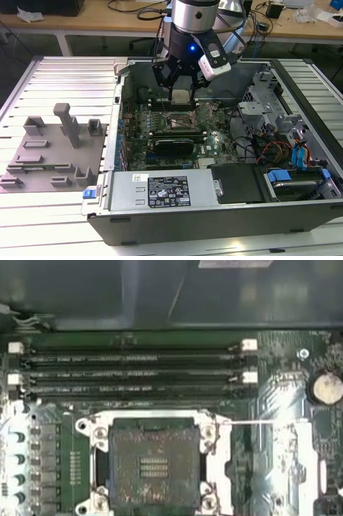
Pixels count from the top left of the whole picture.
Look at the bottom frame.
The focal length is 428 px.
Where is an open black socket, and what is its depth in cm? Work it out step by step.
Pixel: (151, 468)
Edges: (95, 466), (205, 466)
Size in pixels = 205 − 95 = 110 px
True size ≈ 7.2 cm
Depth = focal length × true size / size in pixels = 428 × 7.2 / 110 = 28.0 cm
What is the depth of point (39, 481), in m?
0.285
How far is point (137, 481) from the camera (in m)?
0.281
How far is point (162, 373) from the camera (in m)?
0.284
